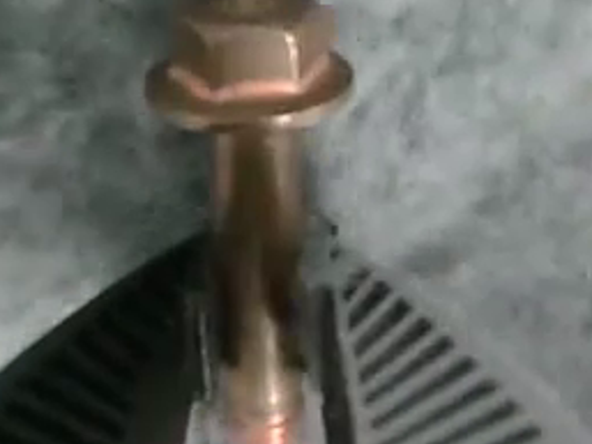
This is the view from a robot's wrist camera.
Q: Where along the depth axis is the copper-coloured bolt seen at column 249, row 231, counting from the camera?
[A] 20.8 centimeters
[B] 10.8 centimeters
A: B
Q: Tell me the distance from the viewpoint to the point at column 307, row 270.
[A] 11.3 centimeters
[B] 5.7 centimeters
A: A
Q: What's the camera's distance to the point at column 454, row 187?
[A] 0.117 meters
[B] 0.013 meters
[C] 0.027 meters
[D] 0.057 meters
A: A
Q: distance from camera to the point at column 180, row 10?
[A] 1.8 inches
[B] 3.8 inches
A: B
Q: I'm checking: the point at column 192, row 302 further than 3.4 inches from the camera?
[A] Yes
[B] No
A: A
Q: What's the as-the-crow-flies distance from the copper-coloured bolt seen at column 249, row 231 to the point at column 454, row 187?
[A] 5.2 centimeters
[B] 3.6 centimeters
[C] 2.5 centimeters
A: C
